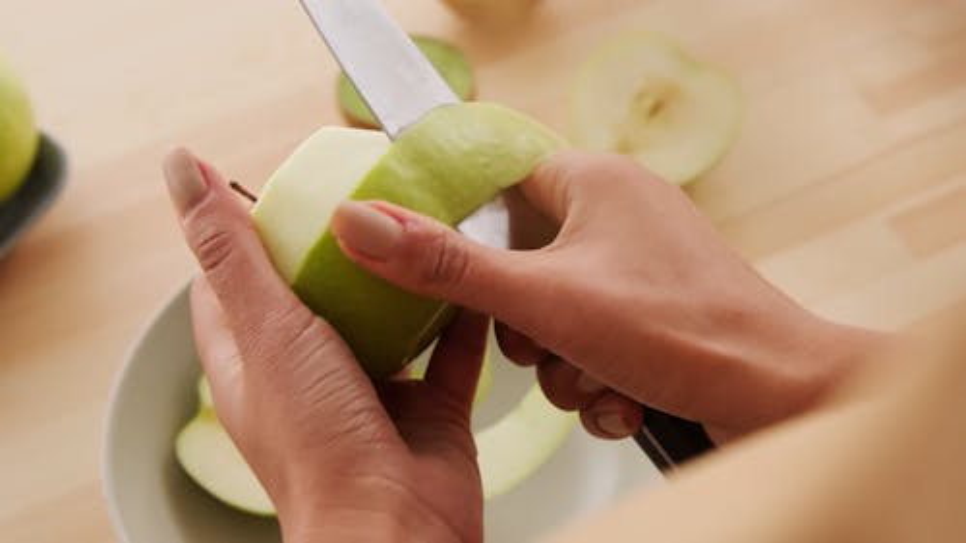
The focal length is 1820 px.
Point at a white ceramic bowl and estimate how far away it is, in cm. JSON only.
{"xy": [203, 518], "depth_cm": 54.9}
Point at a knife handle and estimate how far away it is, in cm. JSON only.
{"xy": [671, 439], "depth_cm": 48.0}
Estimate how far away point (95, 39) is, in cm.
69.6
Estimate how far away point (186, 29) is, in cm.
69.8
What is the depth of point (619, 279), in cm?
45.3
